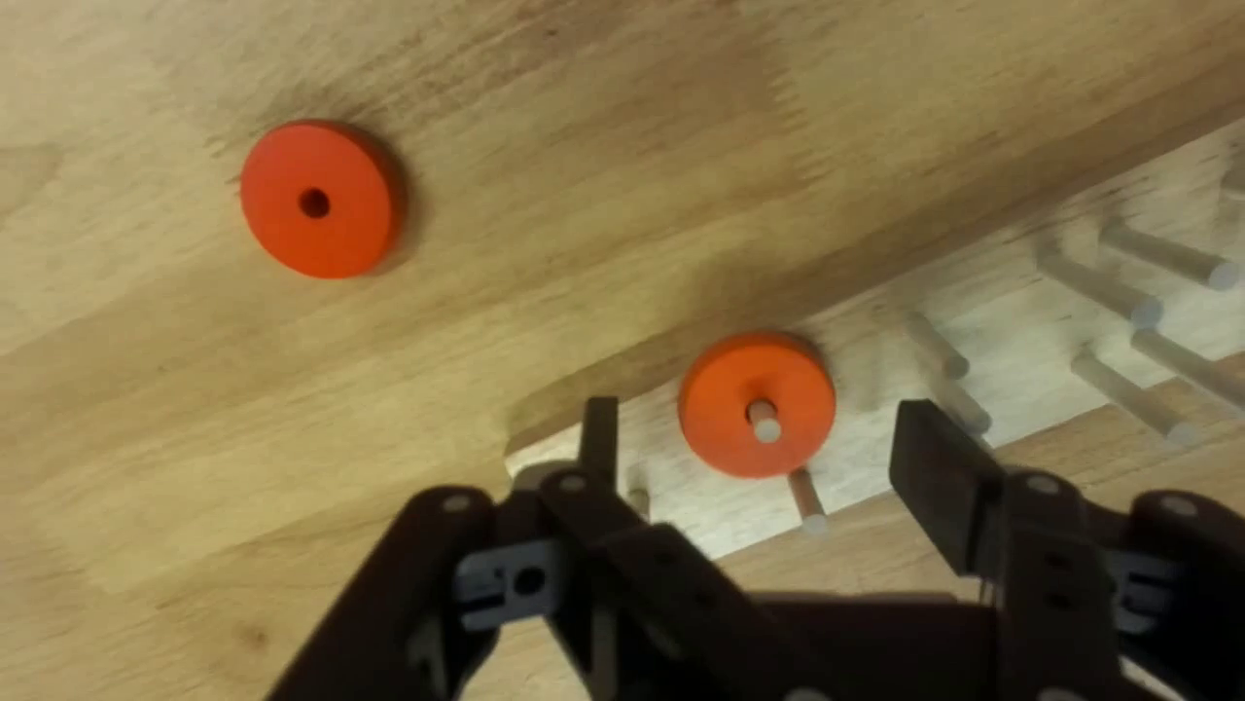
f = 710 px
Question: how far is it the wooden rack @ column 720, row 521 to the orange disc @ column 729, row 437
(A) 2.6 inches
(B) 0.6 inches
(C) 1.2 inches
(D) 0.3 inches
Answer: C

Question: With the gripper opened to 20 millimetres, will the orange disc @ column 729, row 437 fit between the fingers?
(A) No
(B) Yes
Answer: A

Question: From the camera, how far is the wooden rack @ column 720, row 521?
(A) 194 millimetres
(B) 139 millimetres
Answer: A

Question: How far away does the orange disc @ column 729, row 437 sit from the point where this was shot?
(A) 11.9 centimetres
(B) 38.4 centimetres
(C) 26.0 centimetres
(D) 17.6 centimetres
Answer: D

